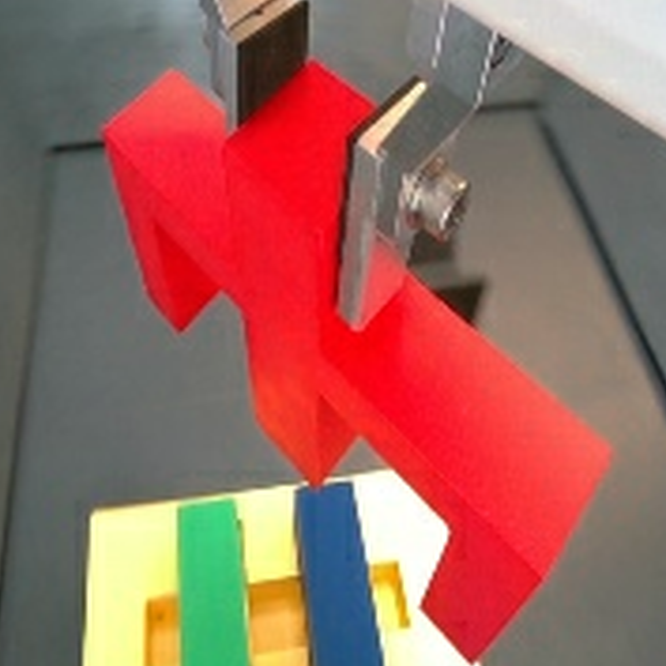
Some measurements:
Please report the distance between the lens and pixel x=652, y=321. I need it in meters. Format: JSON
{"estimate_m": 0.539}
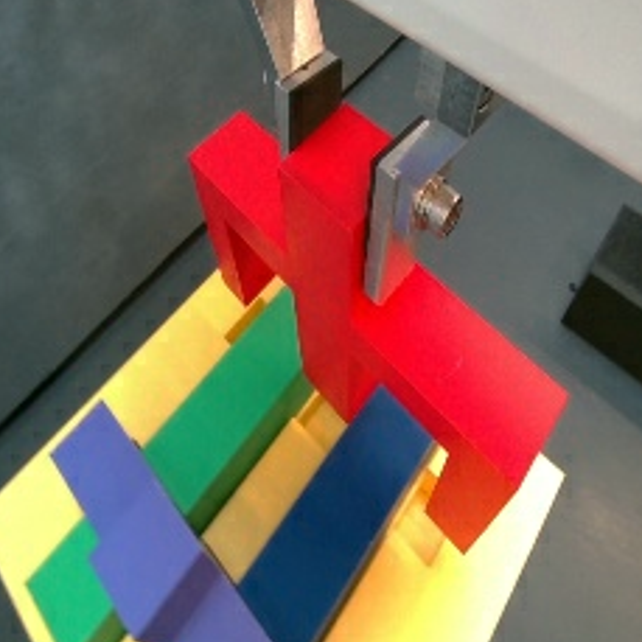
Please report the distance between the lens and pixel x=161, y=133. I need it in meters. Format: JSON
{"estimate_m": 0.365}
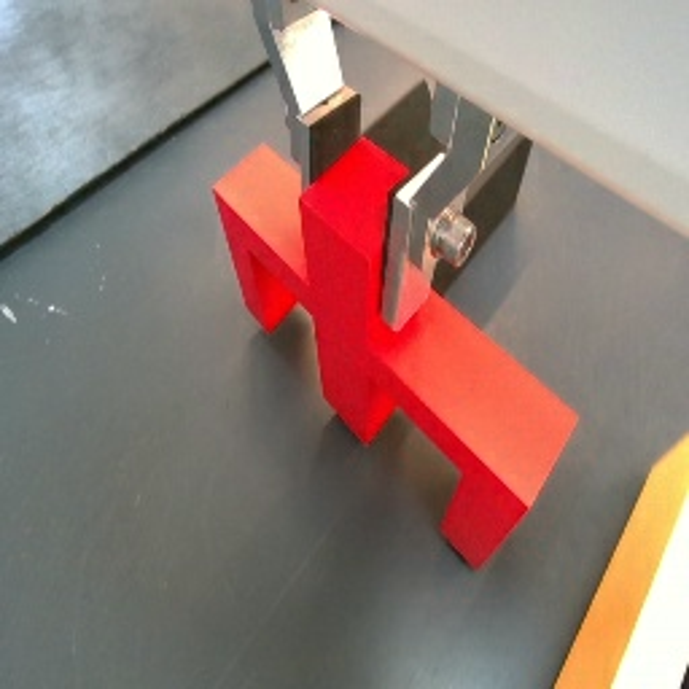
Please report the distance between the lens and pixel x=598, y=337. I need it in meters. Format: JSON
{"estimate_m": 0.235}
